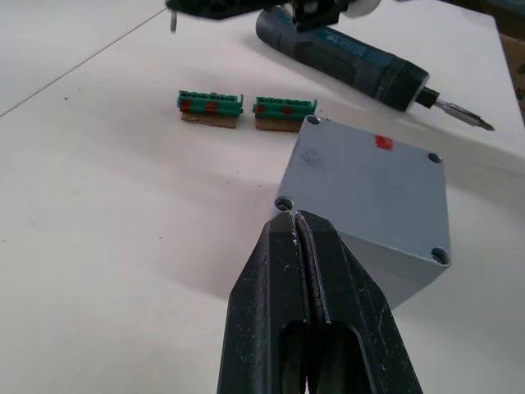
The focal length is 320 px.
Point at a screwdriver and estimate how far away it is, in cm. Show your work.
Location: (344, 57)
Edge pixels: (260, 15), (491, 130)
Size in pixels = sqrt((491 - 260)^2 + (130 - 15)^2) = 258 px
True size ≈ 24.4 cm
Distance from the camera = focal length * true size / size in pixels = 320 * 24.4 / 258 = 30.3 cm
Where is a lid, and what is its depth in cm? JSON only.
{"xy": [371, 176], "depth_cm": 14.7}
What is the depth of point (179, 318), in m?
0.158
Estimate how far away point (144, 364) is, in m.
0.143
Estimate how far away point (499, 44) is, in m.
0.421
